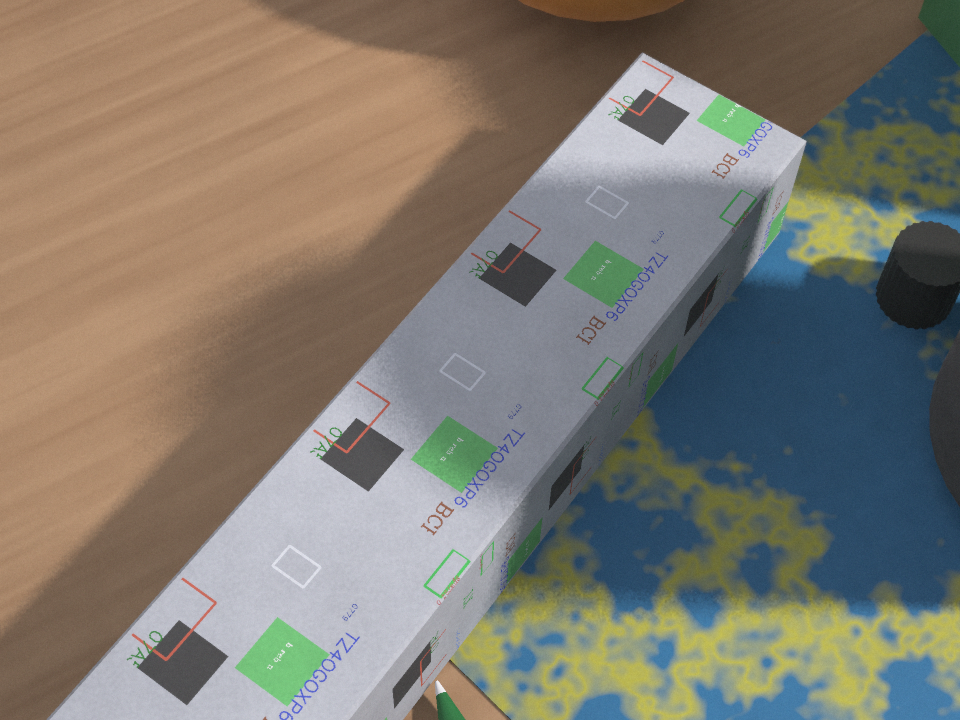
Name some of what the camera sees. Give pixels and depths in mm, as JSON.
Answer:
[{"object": "cap", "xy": [921, 275], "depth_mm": 353}]

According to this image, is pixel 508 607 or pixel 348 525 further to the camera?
pixel 508 607

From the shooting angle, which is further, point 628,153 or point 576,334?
point 628,153

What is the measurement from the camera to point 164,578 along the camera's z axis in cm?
33.3

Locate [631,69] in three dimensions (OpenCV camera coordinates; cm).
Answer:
(3.4, -6.5, 35.9)

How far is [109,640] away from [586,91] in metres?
0.178

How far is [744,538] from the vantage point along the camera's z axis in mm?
339

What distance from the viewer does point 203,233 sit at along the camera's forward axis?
1.242 feet

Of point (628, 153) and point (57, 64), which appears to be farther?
point (57, 64)

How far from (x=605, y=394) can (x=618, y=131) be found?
66 millimetres

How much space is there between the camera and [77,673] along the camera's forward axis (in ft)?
1.058

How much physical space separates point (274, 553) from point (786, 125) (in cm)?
17.9

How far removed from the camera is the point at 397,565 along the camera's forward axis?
0.971 feet

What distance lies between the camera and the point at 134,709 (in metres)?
0.281

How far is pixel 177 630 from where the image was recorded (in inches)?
11.37

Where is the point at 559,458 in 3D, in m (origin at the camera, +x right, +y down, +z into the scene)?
(0.015, 0.019, 0.312)

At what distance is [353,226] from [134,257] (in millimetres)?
52

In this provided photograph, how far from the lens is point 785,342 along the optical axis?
364 millimetres
